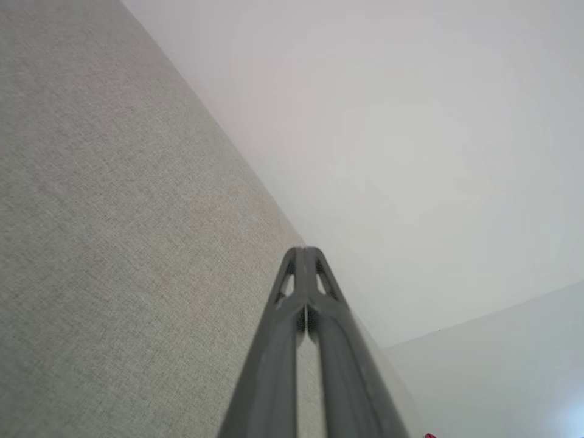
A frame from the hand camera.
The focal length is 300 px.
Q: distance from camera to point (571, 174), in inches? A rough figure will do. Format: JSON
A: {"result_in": 22}
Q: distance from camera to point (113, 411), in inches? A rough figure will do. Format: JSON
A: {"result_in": 6}
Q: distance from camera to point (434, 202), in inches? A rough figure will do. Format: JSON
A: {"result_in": 25}
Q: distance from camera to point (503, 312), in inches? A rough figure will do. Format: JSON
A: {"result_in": 31}
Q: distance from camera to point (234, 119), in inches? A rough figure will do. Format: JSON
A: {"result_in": 23}
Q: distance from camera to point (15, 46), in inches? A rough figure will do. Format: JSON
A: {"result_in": 8}
